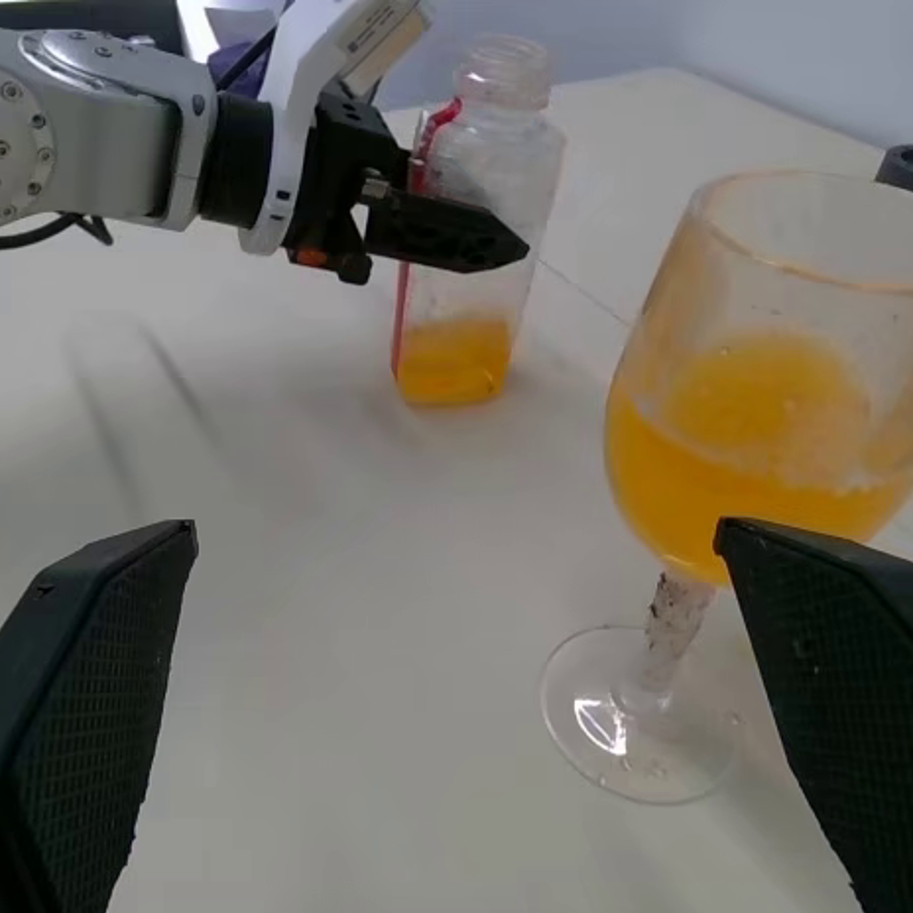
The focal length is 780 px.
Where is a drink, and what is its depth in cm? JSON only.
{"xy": [758, 431], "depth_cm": 15.5}
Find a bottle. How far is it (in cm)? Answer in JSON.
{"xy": [488, 152], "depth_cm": 30.1}
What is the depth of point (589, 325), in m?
0.42
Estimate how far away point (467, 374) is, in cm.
36.8
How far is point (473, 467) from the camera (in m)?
0.34
